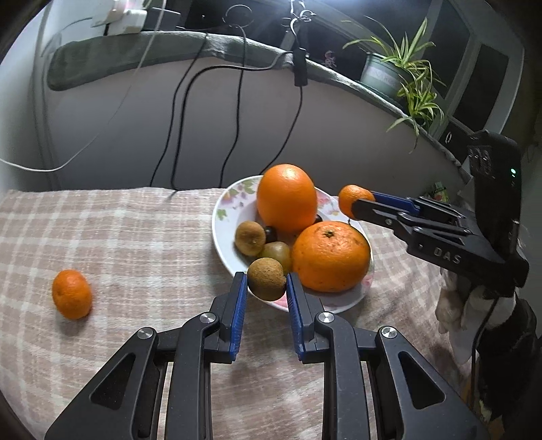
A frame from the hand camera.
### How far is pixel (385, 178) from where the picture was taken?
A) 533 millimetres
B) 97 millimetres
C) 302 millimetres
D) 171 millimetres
A

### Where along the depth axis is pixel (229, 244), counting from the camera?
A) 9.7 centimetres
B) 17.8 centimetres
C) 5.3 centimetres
B

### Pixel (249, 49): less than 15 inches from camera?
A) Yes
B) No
A

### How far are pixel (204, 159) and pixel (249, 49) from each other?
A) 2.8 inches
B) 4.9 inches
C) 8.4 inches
C

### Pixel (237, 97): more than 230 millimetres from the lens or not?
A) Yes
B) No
A

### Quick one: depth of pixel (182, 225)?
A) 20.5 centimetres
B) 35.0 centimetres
A

